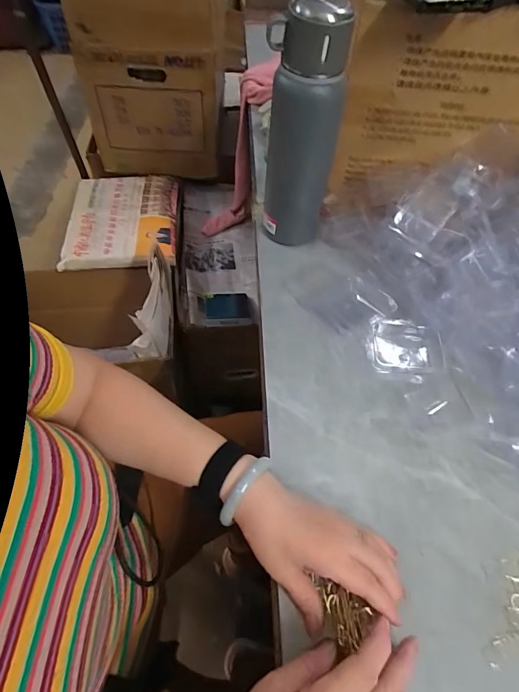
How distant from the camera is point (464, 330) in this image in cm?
48.1

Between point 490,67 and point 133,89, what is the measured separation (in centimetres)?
85.8

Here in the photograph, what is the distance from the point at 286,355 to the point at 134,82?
2.981ft

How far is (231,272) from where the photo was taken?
3.512 ft

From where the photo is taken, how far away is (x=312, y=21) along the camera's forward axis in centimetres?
37.8

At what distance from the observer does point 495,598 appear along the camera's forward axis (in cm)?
34.4

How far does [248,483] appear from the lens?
0.340m

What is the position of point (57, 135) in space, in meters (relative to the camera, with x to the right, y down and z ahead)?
(-1.057, -1.099, 2.064)

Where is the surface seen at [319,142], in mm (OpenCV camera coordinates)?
(71, -242, 470)

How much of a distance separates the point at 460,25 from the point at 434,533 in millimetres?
539

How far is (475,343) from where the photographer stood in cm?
47.2

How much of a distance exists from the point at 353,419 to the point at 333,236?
0.269 metres

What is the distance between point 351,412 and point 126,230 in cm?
83.6

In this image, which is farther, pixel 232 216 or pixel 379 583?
pixel 232 216

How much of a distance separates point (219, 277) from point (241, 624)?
86.4cm

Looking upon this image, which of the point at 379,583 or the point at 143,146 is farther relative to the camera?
the point at 143,146

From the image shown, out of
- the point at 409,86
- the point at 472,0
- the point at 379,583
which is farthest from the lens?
the point at 409,86

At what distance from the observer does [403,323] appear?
507mm

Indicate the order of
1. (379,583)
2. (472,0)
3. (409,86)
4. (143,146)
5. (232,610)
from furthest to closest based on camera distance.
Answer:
(143,146), (232,610), (409,86), (472,0), (379,583)

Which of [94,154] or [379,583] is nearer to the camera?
[379,583]

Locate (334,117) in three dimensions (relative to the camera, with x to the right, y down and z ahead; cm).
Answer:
(8.3, -25.4, 43.8)

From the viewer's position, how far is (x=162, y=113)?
1.045 metres

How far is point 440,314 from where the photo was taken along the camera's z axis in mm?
495
